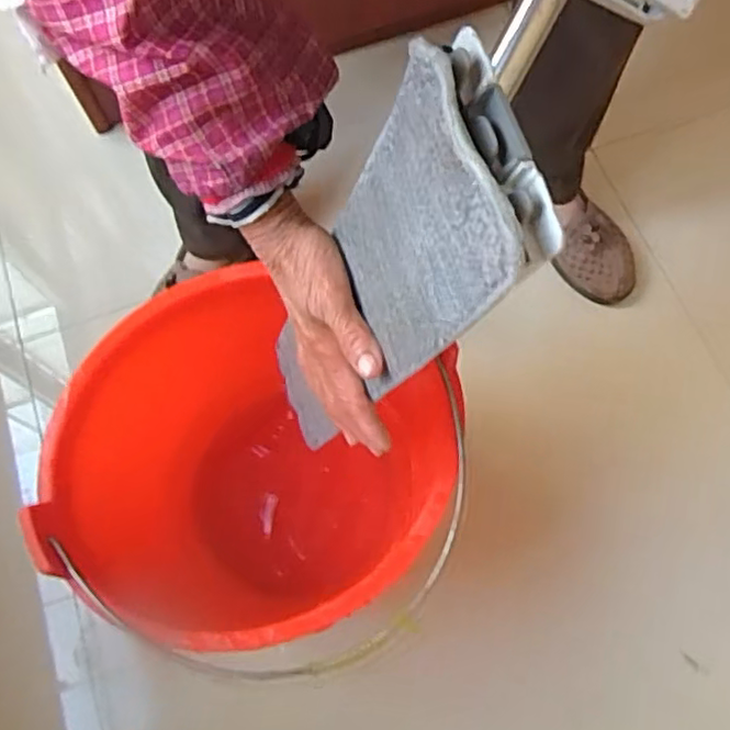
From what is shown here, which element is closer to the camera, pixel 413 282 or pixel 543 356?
pixel 413 282

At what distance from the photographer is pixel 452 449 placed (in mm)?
524

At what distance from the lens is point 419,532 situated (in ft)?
1.659

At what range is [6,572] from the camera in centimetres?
142.3

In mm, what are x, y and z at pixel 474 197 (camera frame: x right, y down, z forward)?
(43, -65, 266)

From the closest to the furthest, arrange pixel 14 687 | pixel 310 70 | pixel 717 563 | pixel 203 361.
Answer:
1. pixel 310 70
2. pixel 203 361
3. pixel 717 563
4. pixel 14 687

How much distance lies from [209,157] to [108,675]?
1515 mm

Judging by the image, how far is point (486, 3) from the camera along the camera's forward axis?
0.982 m

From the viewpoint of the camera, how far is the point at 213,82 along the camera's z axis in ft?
1.174

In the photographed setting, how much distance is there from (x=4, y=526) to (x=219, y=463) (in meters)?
1.030

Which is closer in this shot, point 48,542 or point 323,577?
point 48,542

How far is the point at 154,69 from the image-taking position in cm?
34.2

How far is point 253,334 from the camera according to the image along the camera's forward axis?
0.729 meters

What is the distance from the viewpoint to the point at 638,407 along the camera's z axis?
85.9 cm

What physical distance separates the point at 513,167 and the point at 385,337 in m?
0.145

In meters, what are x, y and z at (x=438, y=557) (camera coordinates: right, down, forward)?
(0.054, 0.142, 0.499)

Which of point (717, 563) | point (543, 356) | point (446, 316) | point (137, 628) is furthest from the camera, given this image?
point (543, 356)

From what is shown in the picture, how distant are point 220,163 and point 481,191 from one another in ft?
0.578

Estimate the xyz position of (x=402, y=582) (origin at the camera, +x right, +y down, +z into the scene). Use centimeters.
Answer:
(2.7, 15.9, 49.5)

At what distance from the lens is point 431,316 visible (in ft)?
1.099

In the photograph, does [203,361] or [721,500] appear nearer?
[203,361]

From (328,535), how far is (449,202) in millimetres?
505

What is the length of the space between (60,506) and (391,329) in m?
0.321
